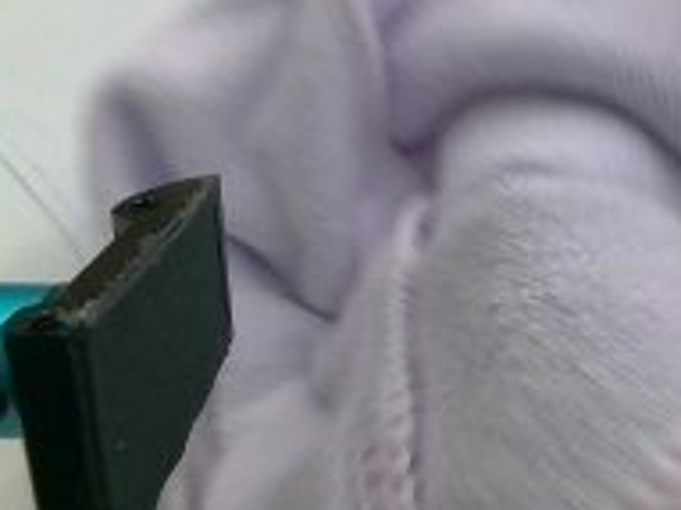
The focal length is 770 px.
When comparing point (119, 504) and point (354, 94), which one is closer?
point (119, 504)

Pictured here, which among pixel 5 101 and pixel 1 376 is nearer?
pixel 1 376

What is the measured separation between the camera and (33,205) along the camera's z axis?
215mm

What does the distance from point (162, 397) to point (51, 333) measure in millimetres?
18

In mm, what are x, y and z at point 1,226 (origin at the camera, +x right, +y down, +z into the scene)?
(-86, -8, 209)

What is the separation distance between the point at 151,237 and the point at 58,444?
25 millimetres

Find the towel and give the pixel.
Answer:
(565, 294)

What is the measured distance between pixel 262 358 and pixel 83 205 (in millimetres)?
69

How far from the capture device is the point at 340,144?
0.19 meters

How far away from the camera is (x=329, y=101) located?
18.6cm

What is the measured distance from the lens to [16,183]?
0.717 feet

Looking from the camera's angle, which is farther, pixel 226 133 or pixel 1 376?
pixel 226 133

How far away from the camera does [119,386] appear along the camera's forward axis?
7.6 centimetres

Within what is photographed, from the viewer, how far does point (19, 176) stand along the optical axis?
0.723 ft

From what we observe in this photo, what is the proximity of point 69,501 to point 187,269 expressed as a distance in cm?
2.8

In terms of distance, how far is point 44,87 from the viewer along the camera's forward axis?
0.802 feet

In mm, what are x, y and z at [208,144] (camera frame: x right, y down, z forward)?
(-32, -28, 197)

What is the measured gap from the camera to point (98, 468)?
7.4 cm
